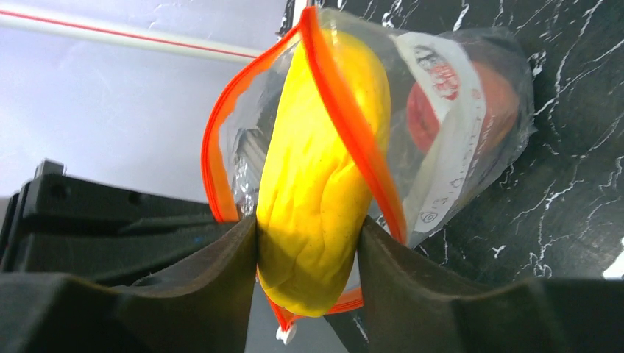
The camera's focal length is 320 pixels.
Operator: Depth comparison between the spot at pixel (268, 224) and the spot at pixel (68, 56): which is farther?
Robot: spot at pixel (68, 56)
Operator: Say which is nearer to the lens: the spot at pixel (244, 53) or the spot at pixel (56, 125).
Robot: spot at pixel (244, 53)
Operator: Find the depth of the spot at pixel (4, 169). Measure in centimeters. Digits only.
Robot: 52.5
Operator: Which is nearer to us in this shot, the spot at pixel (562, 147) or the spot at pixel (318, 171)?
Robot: spot at pixel (318, 171)
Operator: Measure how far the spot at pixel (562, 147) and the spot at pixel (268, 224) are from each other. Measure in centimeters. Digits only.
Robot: 25.8
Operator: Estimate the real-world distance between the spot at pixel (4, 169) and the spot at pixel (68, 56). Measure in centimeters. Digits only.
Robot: 22.4
